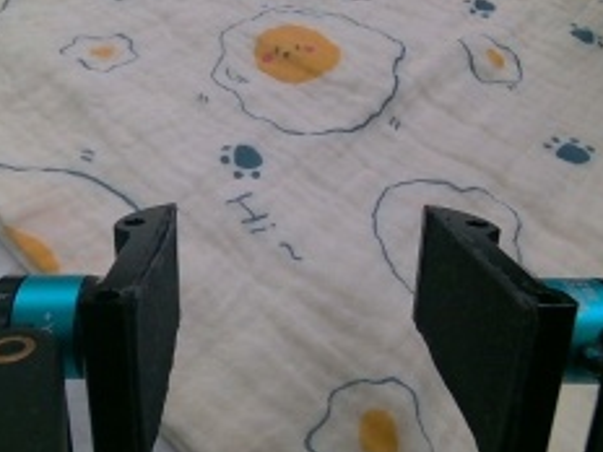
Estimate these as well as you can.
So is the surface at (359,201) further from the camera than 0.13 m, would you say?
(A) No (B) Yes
(B) Yes
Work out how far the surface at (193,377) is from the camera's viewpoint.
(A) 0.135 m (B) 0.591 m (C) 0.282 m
(A) 0.135 m
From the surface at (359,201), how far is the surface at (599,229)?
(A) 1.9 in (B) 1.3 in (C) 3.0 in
(C) 3.0 in
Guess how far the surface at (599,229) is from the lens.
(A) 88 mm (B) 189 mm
(B) 189 mm
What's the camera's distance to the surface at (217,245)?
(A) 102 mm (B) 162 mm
(B) 162 mm
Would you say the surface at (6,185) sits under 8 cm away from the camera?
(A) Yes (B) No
(B) No
